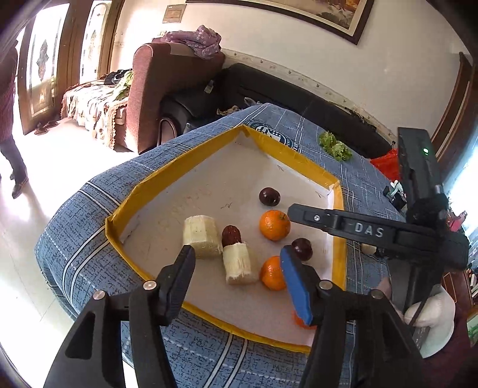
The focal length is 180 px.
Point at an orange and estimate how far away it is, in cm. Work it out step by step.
Location: (274, 223)
Endpoints: (267, 211), (281, 238)
Apparent span = √((281 - 267)² + (238 - 211)²) = 30 px
Physical span ≈ 3.6 cm
Distance from the camera = focal length × physical span / apparent span = 180 × 3.6 / 30 = 21.6 cm
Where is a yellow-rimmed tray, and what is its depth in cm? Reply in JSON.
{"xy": [218, 179], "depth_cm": 25.8}
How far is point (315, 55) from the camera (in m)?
1.192
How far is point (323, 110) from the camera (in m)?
1.310
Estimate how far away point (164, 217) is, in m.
0.187
